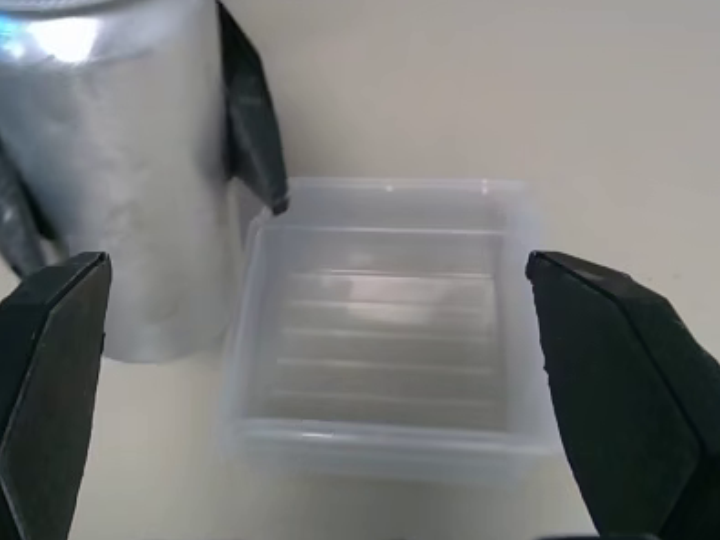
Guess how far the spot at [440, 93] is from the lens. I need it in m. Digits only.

0.36

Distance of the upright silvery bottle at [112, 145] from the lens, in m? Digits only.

0.14

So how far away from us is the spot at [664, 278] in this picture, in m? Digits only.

0.29

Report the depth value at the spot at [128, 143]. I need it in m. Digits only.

0.14

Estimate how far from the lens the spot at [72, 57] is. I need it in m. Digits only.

0.12

